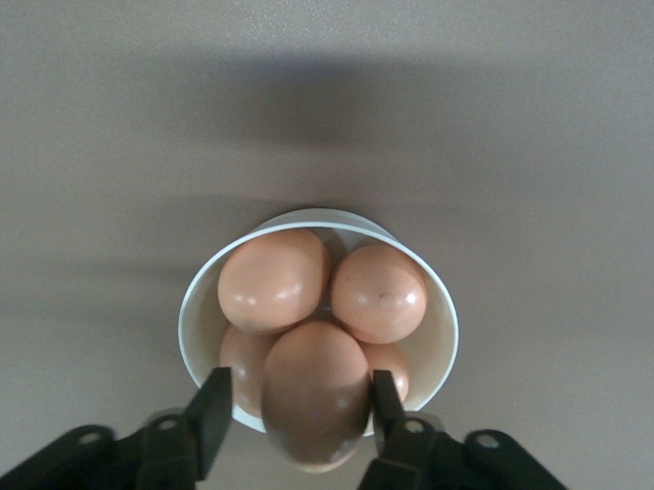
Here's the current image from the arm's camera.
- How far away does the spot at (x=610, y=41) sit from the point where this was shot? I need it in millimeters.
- 157 mm
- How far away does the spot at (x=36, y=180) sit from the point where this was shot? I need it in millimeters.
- 184 mm
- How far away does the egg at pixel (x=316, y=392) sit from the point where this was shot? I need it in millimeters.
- 135 mm
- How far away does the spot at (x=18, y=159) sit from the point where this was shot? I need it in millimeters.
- 180 mm
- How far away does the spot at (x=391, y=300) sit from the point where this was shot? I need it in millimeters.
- 153 mm
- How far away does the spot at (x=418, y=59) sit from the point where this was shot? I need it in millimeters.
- 160 mm
